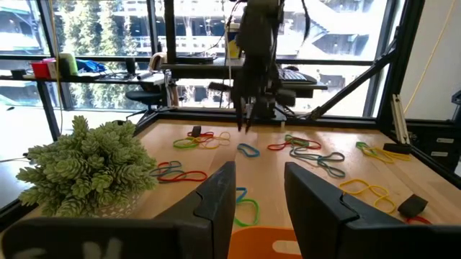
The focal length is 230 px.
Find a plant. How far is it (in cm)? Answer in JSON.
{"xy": [94, 168], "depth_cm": 26.8}
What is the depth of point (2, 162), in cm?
211.5
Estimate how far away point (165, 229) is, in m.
0.035
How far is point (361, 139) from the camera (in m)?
0.654
